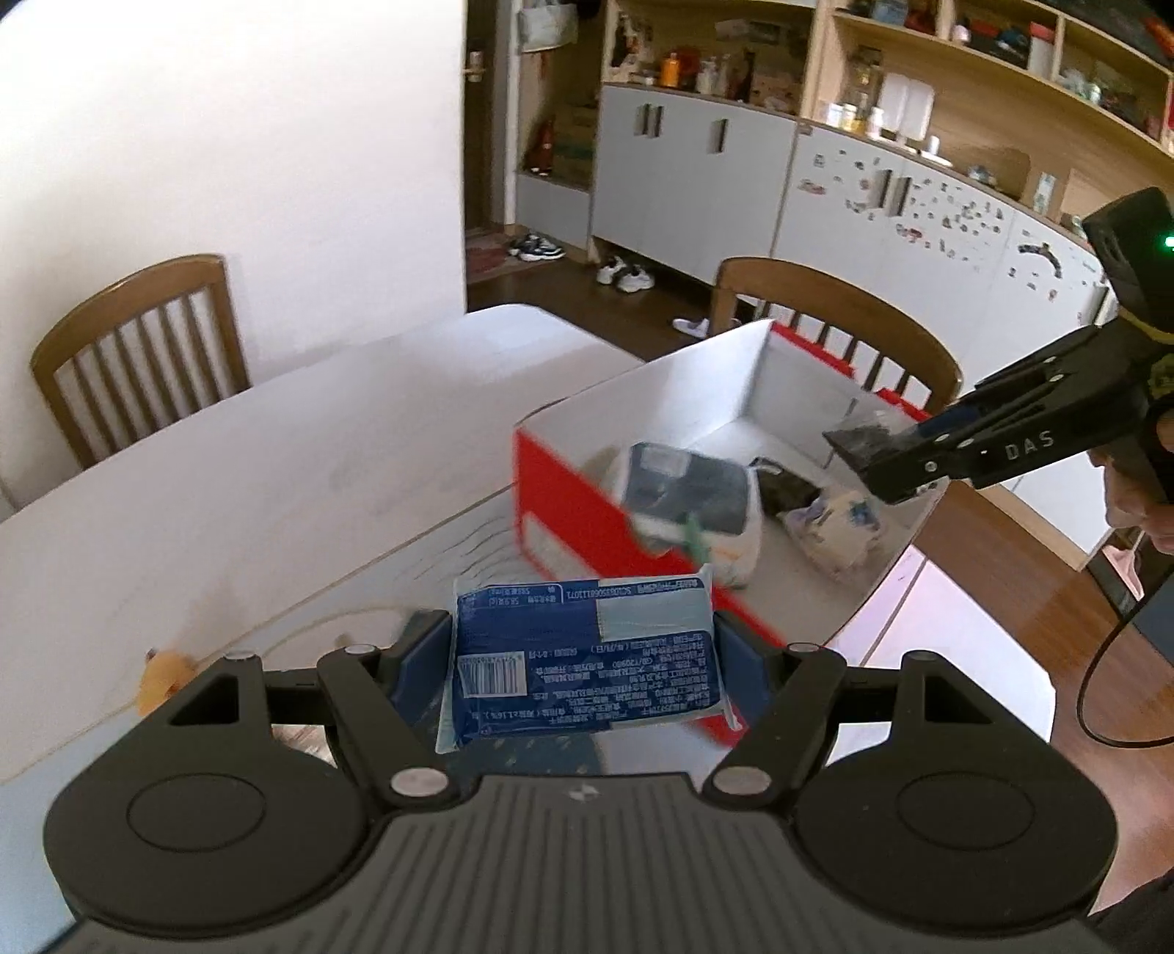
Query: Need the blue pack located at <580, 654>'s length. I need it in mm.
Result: That's around 64 millimetres.
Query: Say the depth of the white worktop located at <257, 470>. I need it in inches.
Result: Looks like 16.6 inches.
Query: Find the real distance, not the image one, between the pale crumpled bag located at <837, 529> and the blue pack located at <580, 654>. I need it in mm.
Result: Roughly 291 millimetres in a straight line.
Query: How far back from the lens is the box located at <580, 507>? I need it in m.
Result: Approximately 0.295 metres.
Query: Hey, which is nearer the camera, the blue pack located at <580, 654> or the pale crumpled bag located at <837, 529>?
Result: The blue pack.
